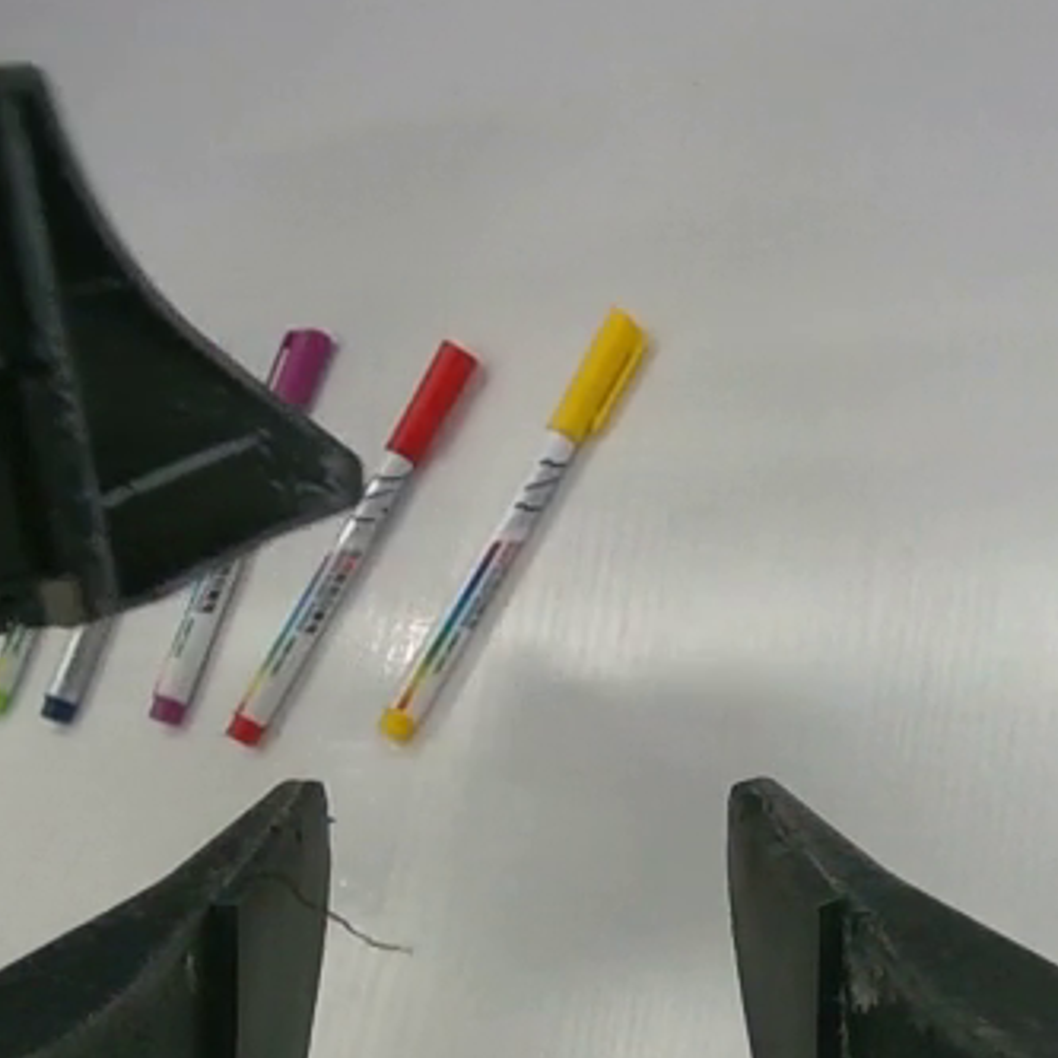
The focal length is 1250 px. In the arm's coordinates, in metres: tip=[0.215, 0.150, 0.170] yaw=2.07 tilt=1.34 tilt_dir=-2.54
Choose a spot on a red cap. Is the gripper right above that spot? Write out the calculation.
Red cap: at (455, 363)
Spot straight below the gripper: (835, 1007)
Offset right in the image ~ -0.093 m
Offset up in the image ~ 0.199 m
Image right, in the arm's axes = (cos(yaw), sin(yaw)) = (cos(2.07), sin(2.07)) = (-0.479, 0.878)
Image up, in the arm's axes = (-sin(yaw), cos(yaw)) = (-0.878, -0.479)
Move = offset right * image right + offset up * image up = -0.093 * (-0.479, 0.878) + 0.199 * (-0.878, -0.479) = (-0.130, -0.177) m
Target = tip + move = (0.215, 0.150) + (-0.130, -0.177) = (0.085, -0.027) m
Length of the move = sqrt((-0.130)**2 + (-0.177)**2) = 0.220 m
Lined up (within 0.02 m)? 0.220 >= 0.02, so no
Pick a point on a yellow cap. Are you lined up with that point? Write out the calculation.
Yellow cap: at (611, 363)
Spot straight below the gripper: (835, 1007)
Offset right in the image ~ -0.042 m
Offset up in the image ~ 0.184 m
Image right, in the arm's axes = (cos(yaw), sin(yaw)) = (cos(2.07), sin(2.07)) = (-0.479, 0.878)
Image up, in the arm's axes = (-sin(yaw), cos(yaw)) = (-0.878, -0.479)
Move = offset right * image right + offset up * image up = -0.042 * (-0.479, 0.878) + 0.184 * (-0.878, -0.479) = (-0.141, -0.125) m
Target = tip + move = (0.215, 0.150) + (-0.141, -0.125) = (0.074, 0.025) m
Length of the move = sqrt((-0.141)**2 + (-0.125)**2) = 0.188 m
Lined up (within 0.02 m)? 0.188 >= 0.02, so no
